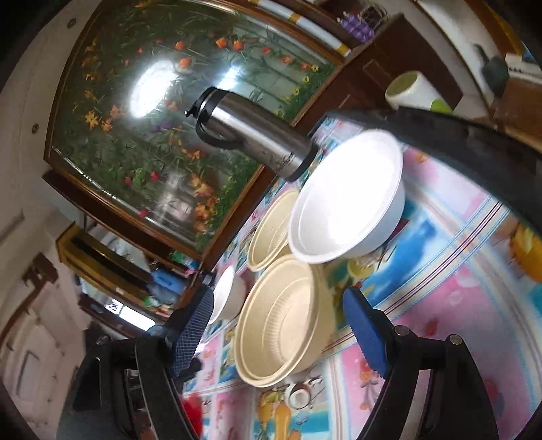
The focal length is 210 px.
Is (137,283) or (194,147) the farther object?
(137,283)

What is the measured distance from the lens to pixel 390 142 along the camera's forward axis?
0.483 feet

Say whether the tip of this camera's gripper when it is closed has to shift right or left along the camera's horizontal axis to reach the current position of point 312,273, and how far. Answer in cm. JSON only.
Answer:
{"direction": "right", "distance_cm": 3.0}

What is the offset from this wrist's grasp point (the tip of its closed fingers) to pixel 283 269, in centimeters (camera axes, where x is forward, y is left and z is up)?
(10.8, -0.7, -0.6)

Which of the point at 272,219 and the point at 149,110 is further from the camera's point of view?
the point at 149,110

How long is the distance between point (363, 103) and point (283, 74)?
1.734ft

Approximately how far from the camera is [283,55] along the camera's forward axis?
0.938 metres

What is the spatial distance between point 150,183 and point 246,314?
1.506 m

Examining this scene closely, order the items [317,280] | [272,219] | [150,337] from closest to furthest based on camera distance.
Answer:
[150,337], [317,280], [272,219]

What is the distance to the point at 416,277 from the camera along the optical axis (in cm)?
12.7

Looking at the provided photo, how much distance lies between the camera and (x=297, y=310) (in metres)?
0.238

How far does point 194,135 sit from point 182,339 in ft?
4.585

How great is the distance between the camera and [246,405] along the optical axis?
0.670 ft

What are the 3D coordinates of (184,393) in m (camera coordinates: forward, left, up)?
(0.426, 0.267, -0.466)

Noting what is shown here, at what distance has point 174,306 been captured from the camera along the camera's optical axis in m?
1.840

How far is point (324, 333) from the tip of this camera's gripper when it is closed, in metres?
0.063

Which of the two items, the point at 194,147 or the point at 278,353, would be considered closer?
the point at 278,353

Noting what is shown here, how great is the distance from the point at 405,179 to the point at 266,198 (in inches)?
19.01

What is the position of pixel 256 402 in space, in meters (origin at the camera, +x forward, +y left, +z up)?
(0.195, 0.025, -0.211)

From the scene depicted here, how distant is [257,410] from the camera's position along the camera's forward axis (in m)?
0.183

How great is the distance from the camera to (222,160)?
1308mm

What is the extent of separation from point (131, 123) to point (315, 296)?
5.343 feet

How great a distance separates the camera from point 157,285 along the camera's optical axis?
180.0 cm

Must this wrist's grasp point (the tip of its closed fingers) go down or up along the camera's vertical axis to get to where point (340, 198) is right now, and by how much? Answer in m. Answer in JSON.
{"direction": "up", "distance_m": 0.077}

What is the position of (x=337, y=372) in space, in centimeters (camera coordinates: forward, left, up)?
(14.0, -5.1, -11.6)

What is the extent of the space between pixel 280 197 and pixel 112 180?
66.29 inches

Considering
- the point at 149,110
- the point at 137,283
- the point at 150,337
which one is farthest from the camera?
the point at 137,283
